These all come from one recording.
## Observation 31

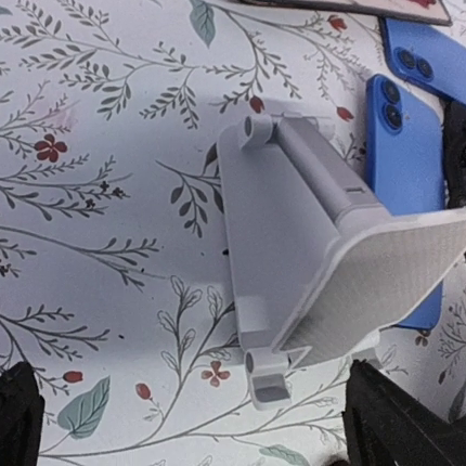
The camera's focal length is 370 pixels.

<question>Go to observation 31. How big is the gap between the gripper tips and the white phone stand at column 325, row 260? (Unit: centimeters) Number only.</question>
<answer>5.0</answer>
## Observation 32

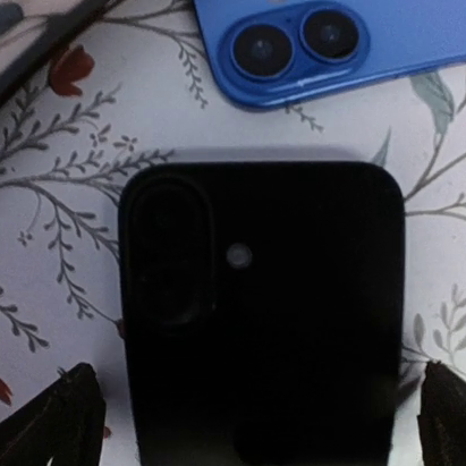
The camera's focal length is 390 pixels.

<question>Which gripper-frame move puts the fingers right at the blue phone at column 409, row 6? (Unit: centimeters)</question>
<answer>4.2 right, 9.4 up, 4.5 forward</answer>
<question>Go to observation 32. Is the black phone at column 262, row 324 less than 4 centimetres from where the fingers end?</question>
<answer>yes</answer>
